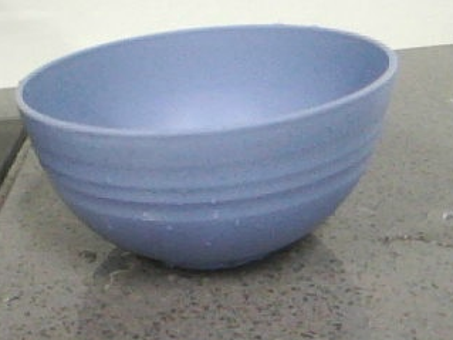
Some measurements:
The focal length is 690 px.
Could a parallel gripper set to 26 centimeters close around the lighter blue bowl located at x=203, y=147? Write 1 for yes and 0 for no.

1

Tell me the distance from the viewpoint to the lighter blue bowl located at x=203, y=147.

Looks like 21.9 centimeters.

